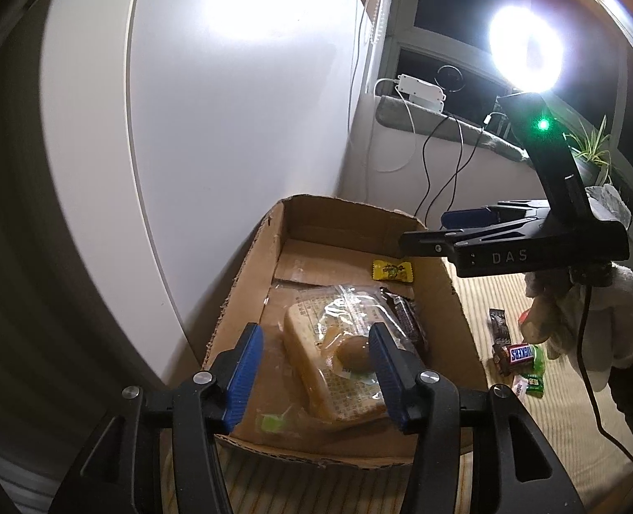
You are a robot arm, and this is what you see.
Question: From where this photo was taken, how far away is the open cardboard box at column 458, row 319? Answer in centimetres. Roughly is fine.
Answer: 18 centimetres

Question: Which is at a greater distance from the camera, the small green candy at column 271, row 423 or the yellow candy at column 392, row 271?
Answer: the yellow candy

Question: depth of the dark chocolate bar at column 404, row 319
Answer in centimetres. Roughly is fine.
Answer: 21 centimetres

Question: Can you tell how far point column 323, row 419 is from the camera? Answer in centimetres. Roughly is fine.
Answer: 13 centimetres

